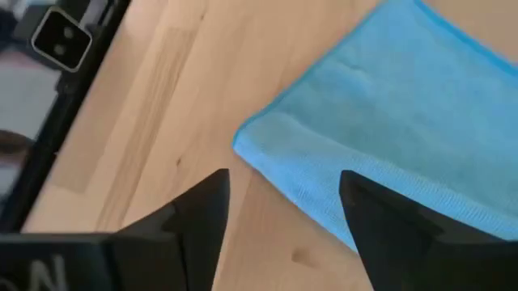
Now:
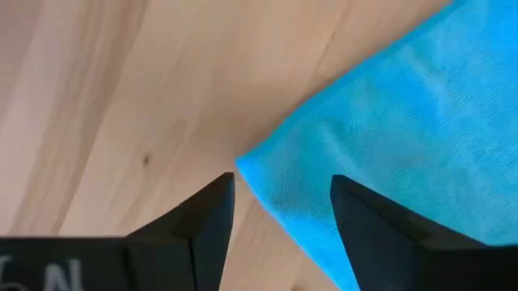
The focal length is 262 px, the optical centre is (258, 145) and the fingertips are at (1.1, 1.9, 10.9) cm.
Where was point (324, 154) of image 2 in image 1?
[289, 128]
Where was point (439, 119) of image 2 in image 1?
[369, 95]
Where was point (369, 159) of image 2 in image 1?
[324, 128]
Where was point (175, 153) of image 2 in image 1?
[195, 153]
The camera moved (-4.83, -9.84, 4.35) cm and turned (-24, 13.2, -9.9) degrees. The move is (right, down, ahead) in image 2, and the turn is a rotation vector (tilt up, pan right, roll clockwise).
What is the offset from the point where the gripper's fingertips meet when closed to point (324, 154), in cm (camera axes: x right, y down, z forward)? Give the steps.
Match in image 1: (289, 128)
Lens distortion: small
With the camera's turn undone = (289, 128) rotated by (24, -13.2, 9.9) degrees = (241, 9)
Disparity in y = 9 - 154 = -145 px
Pixels from centre = 9 - 145 = -136 px
Depth = (focal length * move down - pixels from centre * move ahead) / disparity = (262 * (-9.84) - (-136) * 4.35) / (-145) = (-2578.08 - (-591.6)) / (-145) = -1986.48 / (-145) = 13.7 cm
Right of the camera = (x - centre x) * depth / focal length = (324 - 258) * 13.7 / 262 = 3.5 cm
Down from the camera = (y - centre y) * depth / focal length = (154 - 145) * 13.7 / 262 = 0.5 cm
From the fingertips = (right, down, depth) - fingertips = (3.5, 0.5, 13.7) - (1.1, 1.9, 10.9) = (2.4, -1.4, 2.8) cm
Between the fingers? no
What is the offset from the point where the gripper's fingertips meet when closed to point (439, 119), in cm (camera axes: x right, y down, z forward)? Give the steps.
Match in image 1: (369, 95)
Lens distortion: small
With the camera's turn undone = (369, 95) rotated by (24, -13.2, 9.9) degrees = (332, -9)
Disparity in y = -9 - 119 = -128 px
Pixels from centre = -9 - 145 = -154 px
Depth = (focal length * move down - pixels from centre * move ahead) / disparity = (262 * (-9.84) - (-154) * 4.35) / (-128) = (-2578.08 - (-669.9)) / (-128) = -1908.18 / (-128) = 14.9 cm
Right of the camera = (x - centre x) * depth / focal length = (439 - 258) * 14.9 / 262 = 10.3 cm
Down from the camera = (y - centre y) * depth / focal length = (119 - 145) * 14.9 / 262 = -1.5 cm
From the fingertips = (right, down, depth) - fingertips = (10.3, -1.5, 14.9) - (1.1, 1.9, 10.9) = (9.2, -3.4, 4.0) cm
Between the fingers? no
